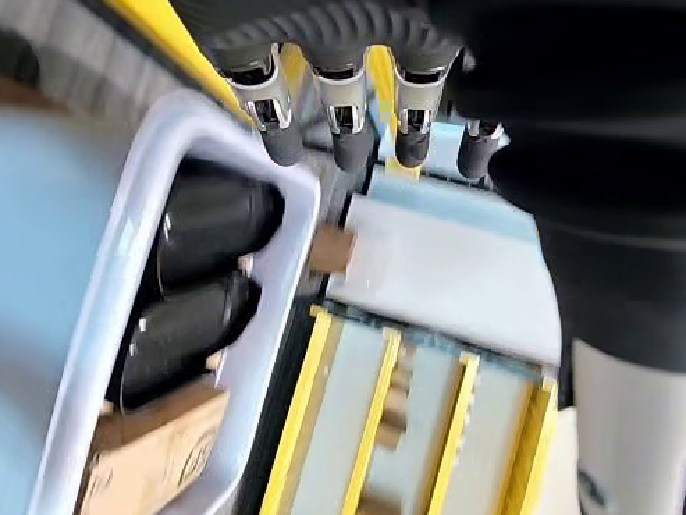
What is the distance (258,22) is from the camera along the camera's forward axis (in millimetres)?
82

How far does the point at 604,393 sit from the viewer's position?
75mm

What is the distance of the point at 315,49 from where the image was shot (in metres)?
0.091

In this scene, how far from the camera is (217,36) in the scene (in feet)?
0.297

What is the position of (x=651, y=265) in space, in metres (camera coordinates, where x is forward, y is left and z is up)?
(0.059, -0.043, -0.001)

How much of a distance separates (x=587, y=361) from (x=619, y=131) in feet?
0.144

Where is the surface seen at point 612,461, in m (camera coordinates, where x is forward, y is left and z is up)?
(0.077, -0.049, -0.037)

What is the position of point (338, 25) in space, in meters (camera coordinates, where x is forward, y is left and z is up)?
(0.077, 0.001, 0.041)

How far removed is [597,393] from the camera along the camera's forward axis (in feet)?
0.251

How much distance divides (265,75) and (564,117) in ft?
0.328

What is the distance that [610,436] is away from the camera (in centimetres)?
7.6

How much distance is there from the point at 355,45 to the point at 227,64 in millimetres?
43

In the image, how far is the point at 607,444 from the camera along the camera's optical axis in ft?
0.253

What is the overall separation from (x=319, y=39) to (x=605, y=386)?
0.082 m

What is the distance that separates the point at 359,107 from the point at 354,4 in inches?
3.62

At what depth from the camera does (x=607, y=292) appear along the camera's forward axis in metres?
0.066

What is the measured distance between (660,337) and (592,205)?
0.024m

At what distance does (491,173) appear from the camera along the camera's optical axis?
0.246ft
